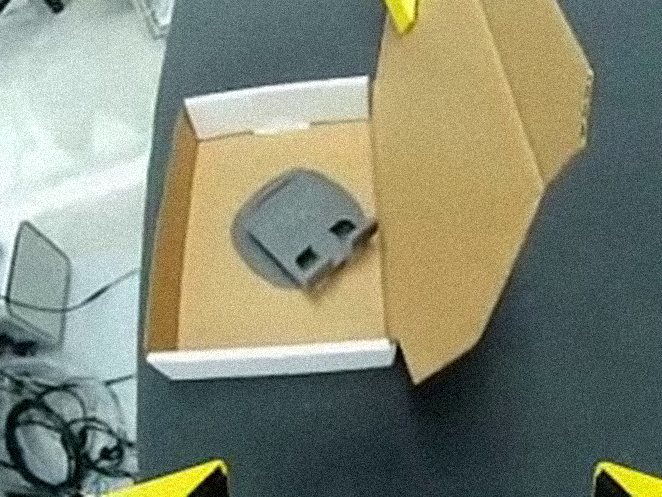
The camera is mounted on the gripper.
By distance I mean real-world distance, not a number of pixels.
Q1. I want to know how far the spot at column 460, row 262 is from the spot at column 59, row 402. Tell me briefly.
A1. Around 106.1 centimeters, point to point.

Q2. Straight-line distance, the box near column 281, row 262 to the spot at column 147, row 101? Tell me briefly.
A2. ~139.7 centimeters

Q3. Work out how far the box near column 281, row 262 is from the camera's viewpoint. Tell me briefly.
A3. Its depth is about 32.2 centimeters.

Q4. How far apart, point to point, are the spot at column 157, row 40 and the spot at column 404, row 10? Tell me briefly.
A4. It's about 164.8 centimeters.

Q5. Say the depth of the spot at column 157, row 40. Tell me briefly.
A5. 166.4 centimeters, roughly.

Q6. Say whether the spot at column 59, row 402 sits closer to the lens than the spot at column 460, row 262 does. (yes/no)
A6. No.

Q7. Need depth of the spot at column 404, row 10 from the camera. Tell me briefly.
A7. The spot at column 404, row 10 sits about 28.4 centimeters away.

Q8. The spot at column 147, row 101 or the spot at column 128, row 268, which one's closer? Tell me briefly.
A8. The nearer one is the spot at column 128, row 268.

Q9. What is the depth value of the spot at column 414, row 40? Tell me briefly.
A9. Estimated at 28.3 centimeters.

